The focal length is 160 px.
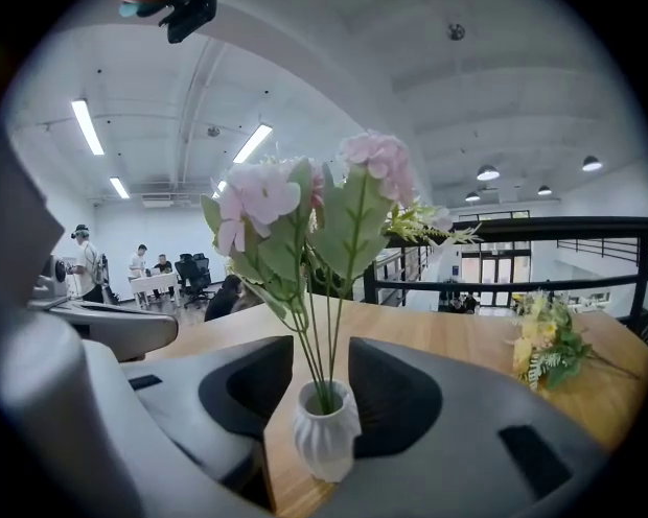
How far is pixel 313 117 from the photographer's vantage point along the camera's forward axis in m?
2.377

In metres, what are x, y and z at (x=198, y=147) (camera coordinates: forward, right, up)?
(2.384, -2.661, 2.348)

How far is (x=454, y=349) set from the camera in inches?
9.19

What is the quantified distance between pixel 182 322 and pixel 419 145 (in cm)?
610.3

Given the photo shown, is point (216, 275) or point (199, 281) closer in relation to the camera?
point (199, 281)

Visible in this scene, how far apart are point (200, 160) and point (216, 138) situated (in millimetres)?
940

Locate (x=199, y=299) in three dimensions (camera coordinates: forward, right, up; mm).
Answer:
(2789, -2643, -857)

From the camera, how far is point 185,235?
389.2cm

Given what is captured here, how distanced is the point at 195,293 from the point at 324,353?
3.522 meters

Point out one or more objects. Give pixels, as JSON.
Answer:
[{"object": "small white ribbed vase", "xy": [325, 436]}]

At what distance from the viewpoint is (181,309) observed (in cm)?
234.9

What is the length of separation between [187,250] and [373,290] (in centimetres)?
547.1

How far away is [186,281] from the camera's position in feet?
7.930

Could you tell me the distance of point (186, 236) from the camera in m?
3.915

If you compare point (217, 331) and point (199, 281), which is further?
point (199, 281)

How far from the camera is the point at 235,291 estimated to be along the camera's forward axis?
4.888ft

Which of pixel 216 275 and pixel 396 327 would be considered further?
pixel 216 275

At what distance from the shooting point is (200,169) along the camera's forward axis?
3.182 metres
